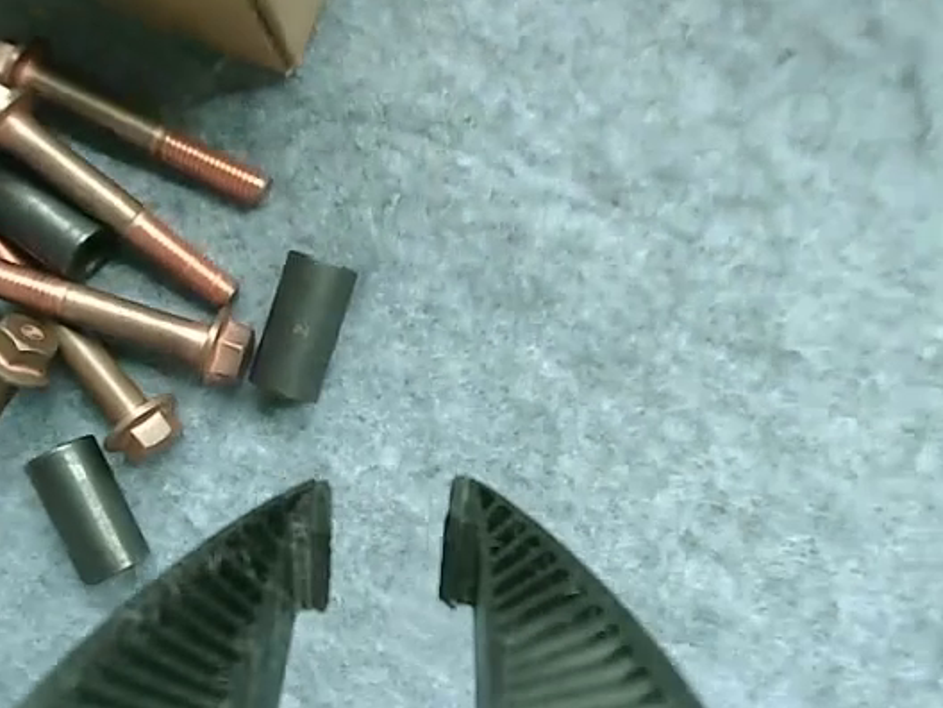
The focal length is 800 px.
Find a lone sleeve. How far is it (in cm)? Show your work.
Pixel: (304, 328)
Edges: (267, 320), (335, 343)
Size in pixels = √((335 − 267)² + (343 − 320)²) = 72 px
Real size ≈ 1.7 cm
Depth = focal length × real size / size in pixels = 800 × 1.7 / 72 = 18.9 cm
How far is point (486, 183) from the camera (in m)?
0.202
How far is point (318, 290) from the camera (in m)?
0.190
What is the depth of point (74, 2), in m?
0.210
